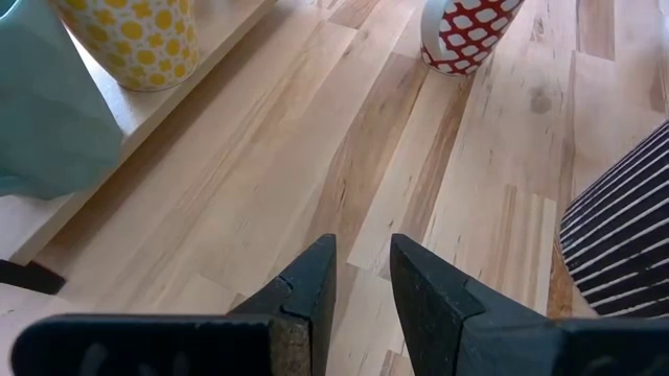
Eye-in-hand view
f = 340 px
Right now, the yellow-dotted mug at column 136, row 32 is 19.4 cm from the gripper tips.
Pointing the TCP at the teal mug at column 61, row 135 means moving it in the image up.
In the left-right direction, the teal mug at column 61, row 135 is displaced from the claw by 15.2 cm left.
The fingertips would draw even with the teal mug at column 61, row 135 after a forward move of 7.5 cm.
